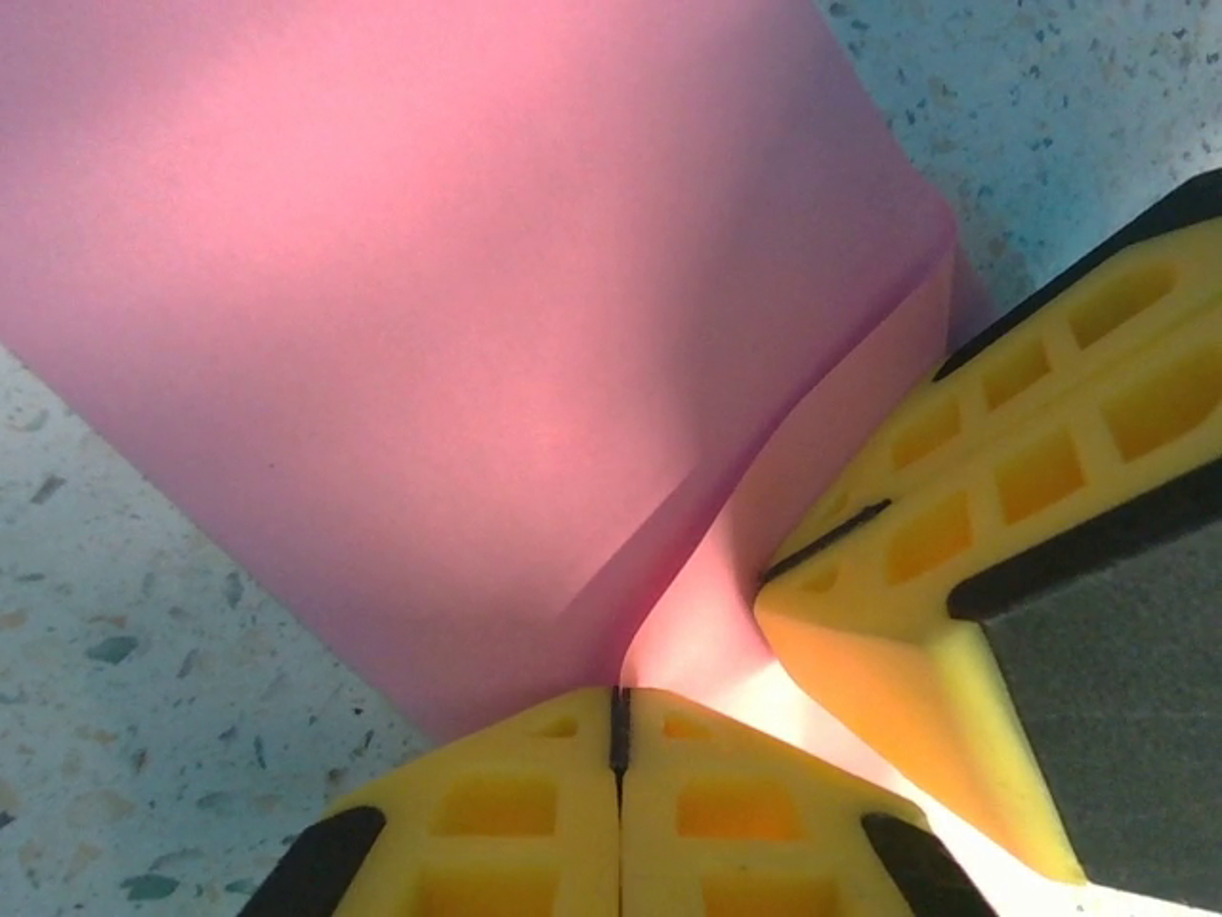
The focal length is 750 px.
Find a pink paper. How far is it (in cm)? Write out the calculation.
Location: (451, 295)
Endpoints: (35, 369), (915, 369)
Size in the image = 915 - 35 = 880 px
Physical size ≈ 10.5 cm
Distance = focal length × physical size / size in the image = 750 × 10.5 / 880 = 8.9 cm
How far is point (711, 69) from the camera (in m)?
0.09
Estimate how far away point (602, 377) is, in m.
0.09
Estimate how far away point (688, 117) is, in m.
0.09
